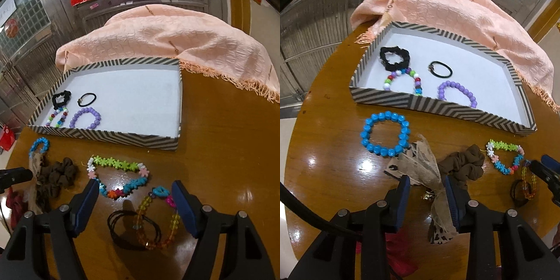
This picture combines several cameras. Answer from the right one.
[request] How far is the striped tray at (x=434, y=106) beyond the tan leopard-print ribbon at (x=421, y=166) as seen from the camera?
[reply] 37mm
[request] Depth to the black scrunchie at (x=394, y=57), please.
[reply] 211mm
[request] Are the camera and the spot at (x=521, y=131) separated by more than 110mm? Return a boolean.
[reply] true
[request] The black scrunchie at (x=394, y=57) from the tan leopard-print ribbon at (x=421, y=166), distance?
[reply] 204mm
